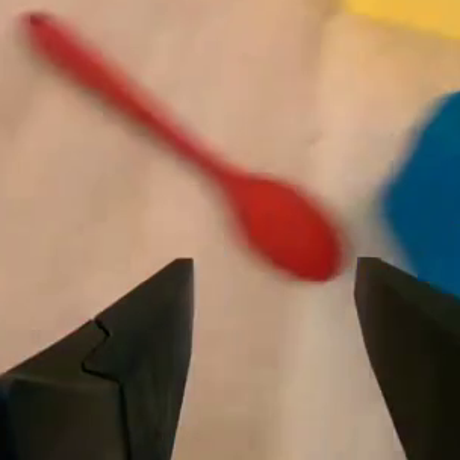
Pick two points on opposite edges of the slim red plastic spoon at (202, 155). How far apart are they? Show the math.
Real span ≈ 19.9 cm
Edge pixels: (35, 12), (338, 272)
Apparent span = √((338 - 35)² + (272 - 12)²) = 399 px
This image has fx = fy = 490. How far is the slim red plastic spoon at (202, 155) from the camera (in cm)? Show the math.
Distance = focal length · real span / apparent span = 490 · 19.9 / 399 = 24.4 cm
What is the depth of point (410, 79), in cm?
29.0
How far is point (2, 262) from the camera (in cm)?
20.6
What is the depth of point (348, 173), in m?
0.25
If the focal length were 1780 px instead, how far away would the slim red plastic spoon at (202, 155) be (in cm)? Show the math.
Distance = focal length · real span / apparent span = 1780 · 19.9 / 399 = 88.8 cm
